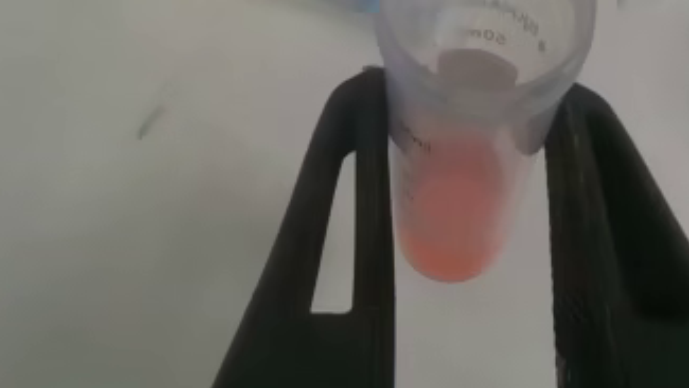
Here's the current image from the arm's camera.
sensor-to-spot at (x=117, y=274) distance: 30.4 cm
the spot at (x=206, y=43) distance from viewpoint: 32.6 cm
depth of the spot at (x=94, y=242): 30.8 cm
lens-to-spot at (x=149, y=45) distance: 32.8 cm
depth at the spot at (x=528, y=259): 29.3 cm
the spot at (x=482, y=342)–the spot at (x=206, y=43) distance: 18.4 cm
